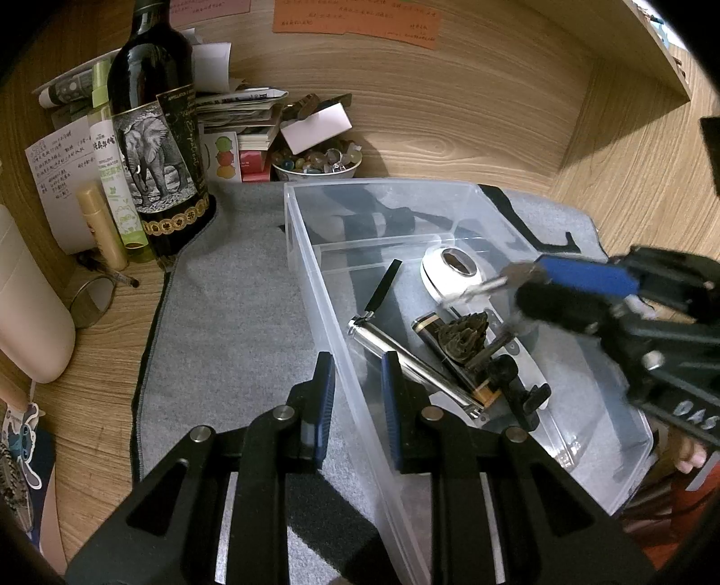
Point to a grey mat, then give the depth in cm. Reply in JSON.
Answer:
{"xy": [234, 306], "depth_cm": 19.0}

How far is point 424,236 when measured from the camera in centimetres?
24.7

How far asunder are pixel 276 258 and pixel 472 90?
1.032 feet

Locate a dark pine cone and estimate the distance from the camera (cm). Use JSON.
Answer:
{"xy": [463, 333], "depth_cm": 16.8}

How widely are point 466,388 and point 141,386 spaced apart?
21.9 cm

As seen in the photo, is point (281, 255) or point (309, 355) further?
point (281, 255)

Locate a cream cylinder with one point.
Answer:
[27,306]

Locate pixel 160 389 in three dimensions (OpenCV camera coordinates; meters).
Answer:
(-0.131, 0.067, 0.142)

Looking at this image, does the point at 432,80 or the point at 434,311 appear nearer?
the point at 434,311

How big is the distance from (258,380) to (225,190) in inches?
7.44

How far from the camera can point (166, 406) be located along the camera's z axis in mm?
136

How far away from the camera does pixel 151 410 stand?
0.430 feet

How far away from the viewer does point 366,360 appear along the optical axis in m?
0.179

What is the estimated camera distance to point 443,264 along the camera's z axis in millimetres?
194

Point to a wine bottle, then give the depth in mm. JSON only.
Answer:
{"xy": [152, 134], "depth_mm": 126}

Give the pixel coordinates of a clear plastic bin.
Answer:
(311,269)

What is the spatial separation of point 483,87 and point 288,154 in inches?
10.45

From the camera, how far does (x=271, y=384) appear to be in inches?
6.26

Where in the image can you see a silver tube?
(405, 355)

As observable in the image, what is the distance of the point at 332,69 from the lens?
0.220 meters

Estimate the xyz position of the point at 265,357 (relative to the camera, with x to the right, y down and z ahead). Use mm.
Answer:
(-59, 45, 170)

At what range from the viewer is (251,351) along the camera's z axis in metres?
0.171

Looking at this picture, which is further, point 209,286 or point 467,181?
point 467,181
